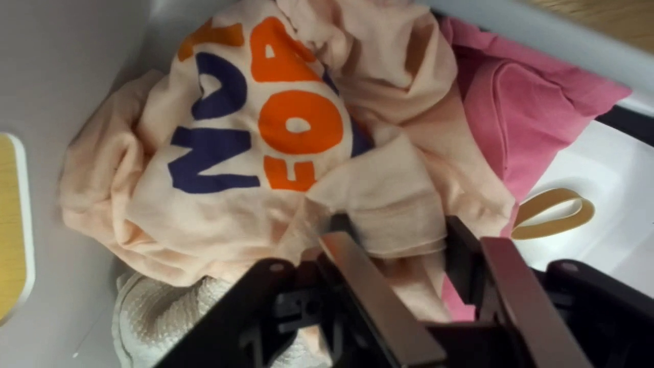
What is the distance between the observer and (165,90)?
0.18 m

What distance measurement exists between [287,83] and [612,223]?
238mm

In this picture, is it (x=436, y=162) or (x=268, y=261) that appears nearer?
(x=268, y=261)

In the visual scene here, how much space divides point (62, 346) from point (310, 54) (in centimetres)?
24.0

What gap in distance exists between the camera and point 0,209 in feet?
0.94

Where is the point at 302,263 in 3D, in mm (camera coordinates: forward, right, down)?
(129, -9, 27)

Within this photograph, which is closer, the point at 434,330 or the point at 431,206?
the point at 434,330

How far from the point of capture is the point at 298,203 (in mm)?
159

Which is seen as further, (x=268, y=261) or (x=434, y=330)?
(x=268, y=261)

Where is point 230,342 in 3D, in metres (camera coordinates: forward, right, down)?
(0.083, -0.022, 0.035)

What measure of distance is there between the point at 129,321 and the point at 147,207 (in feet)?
0.37

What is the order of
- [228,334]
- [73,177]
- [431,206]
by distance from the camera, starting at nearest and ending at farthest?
[228,334]
[431,206]
[73,177]

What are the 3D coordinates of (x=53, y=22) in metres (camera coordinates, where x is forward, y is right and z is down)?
(0.144, -0.105, -0.063)

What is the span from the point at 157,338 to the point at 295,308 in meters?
0.16

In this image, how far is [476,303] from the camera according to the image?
13.5 cm

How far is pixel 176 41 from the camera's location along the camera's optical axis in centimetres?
20.9

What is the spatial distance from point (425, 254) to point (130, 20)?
0.609 feet

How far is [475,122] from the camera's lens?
0.17 m

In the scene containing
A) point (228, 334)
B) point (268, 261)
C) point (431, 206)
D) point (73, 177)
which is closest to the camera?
point (228, 334)

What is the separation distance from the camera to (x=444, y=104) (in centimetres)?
15.8

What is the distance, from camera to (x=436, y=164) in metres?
0.15

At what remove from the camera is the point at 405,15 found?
0.14m

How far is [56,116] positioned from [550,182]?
0.27m
